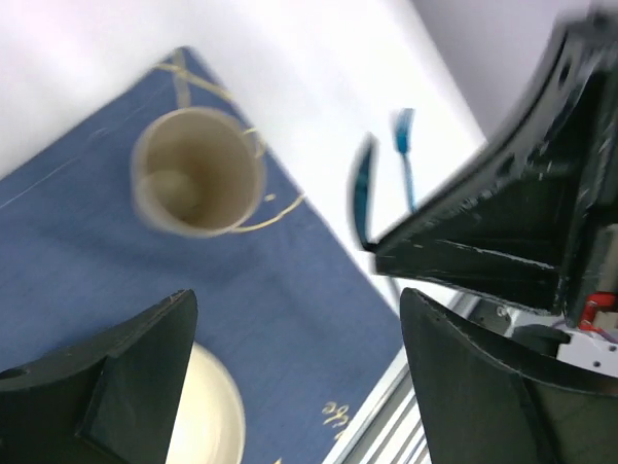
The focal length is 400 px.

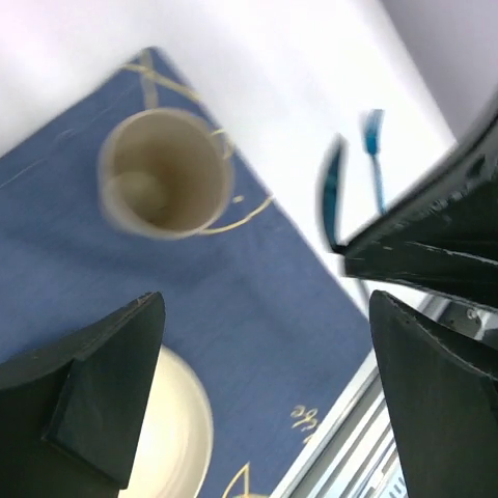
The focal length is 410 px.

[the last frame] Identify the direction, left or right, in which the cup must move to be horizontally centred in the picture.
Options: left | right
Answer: right
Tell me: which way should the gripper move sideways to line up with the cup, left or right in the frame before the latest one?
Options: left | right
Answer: left
